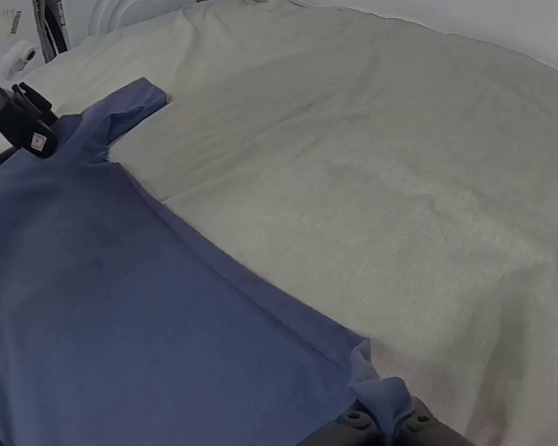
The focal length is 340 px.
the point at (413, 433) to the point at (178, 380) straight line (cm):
13.8
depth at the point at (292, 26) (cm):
66.8
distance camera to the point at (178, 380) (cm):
17.1
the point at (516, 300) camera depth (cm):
16.4
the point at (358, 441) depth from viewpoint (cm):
7.1
